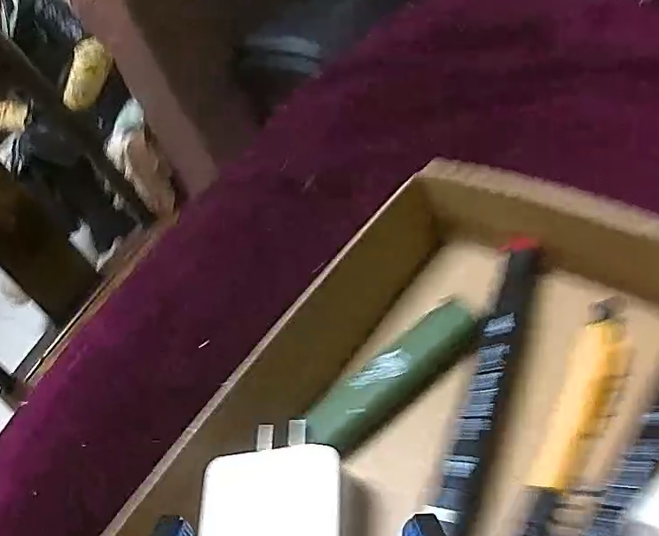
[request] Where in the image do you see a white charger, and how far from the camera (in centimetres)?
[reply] (275, 532), 15 cm
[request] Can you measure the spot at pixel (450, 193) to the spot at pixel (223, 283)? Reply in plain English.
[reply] They're about 12 cm apart.
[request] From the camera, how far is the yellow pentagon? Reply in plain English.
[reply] No yellow pentagon in view, so I can't say.
